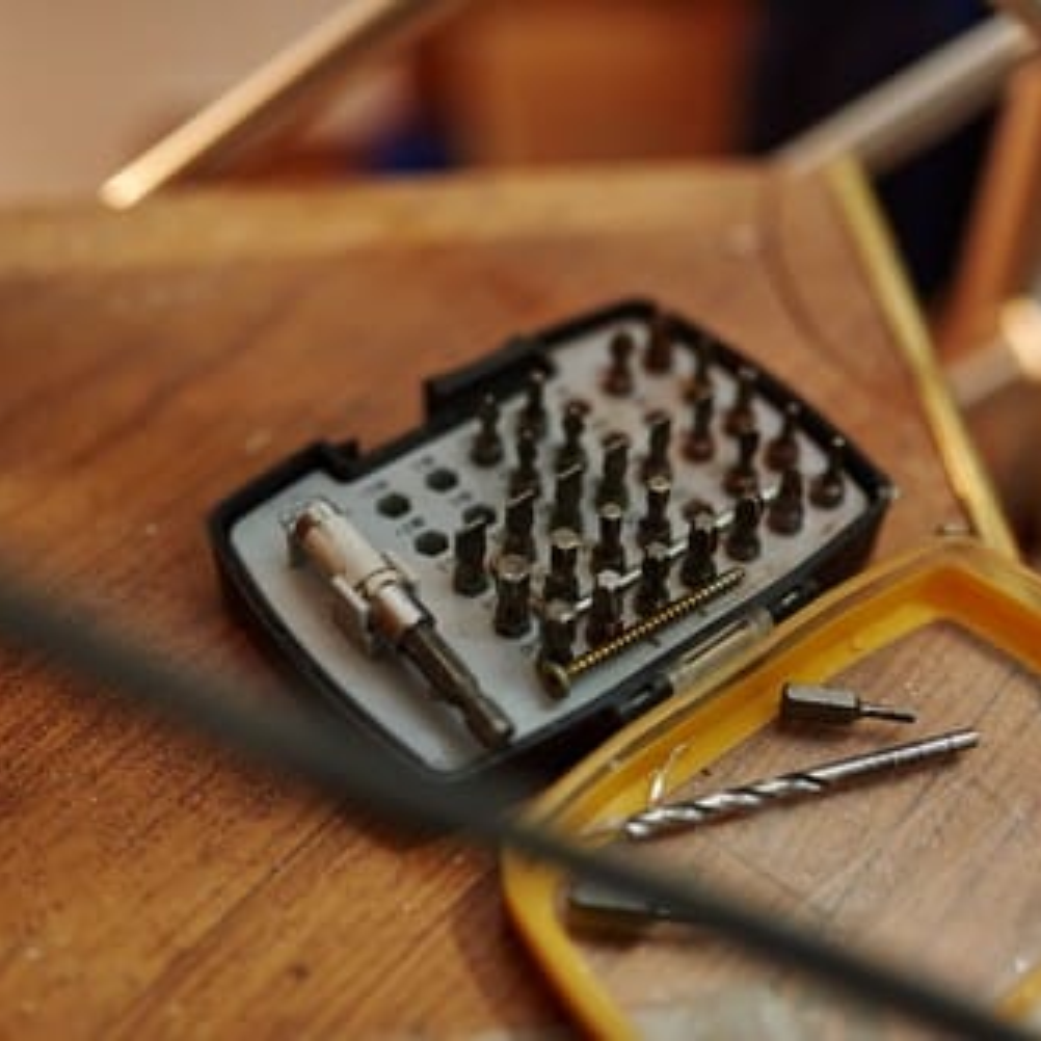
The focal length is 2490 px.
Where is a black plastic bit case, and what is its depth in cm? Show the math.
Pixel: (465, 494)
Edges: (254, 631), (852, 444)
Apparent size = √((852 - 254)² + (631 - 444)²) = 627 px
Physical size ≈ 10.5 cm
Depth = focal length · physical size / apparent size = 2490 · 10.5 / 627 = 41.7 cm
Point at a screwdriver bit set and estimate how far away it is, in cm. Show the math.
Pixel: (553, 543)
Edges: (254, 631), (864, 456)
Apparent size = √((864 - 254)² + (631 - 456)²) = 635 px
Physical size ≈ 10.6 cm
Depth = focal length · physical size / apparent size = 2490 · 10.6 / 635 = 41.6 cm
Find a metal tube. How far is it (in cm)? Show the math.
Pixel: (917, 101)
Edges: (793, 166), (1030, 38)
Apparent size = √((1030 - 793)² + (166 - 38)²) = 269 px
Physical size ≈ 6.3 cm
Depth = focal length · physical size / apparent size = 2490 · 6.3 / 269 = 58.3 cm
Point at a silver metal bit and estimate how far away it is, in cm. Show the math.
Pixel: (790, 786)
Edges: (618, 830), (980, 737)
Apparent size = √((980 - 618)² + (830 - 737)²) = 374 px
Physical size ≈ 5.8 cm
Depth = focal length · physical size / apparent size = 2490 · 5.8 / 374 = 38.6 cm
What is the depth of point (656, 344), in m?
0.454
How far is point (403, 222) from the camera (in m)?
0.515
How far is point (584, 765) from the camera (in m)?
0.389
